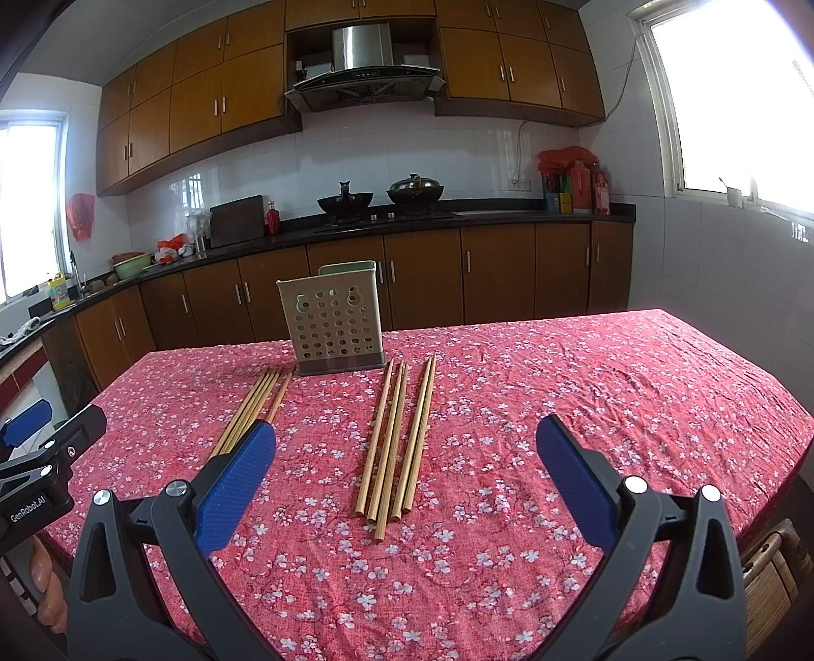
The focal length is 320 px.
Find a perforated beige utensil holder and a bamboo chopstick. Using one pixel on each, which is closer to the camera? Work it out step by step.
Perforated beige utensil holder: pixel (331, 308), depth ≈ 40.4 cm
Bamboo chopstick: pixel (382, 398), depth ≈ 36.4 cm
Compare the depths: 36.4 < 40.4
Closer: bamboo chopstick
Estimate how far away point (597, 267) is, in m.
1.583
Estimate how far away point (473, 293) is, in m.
1.593
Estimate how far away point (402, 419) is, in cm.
33.1
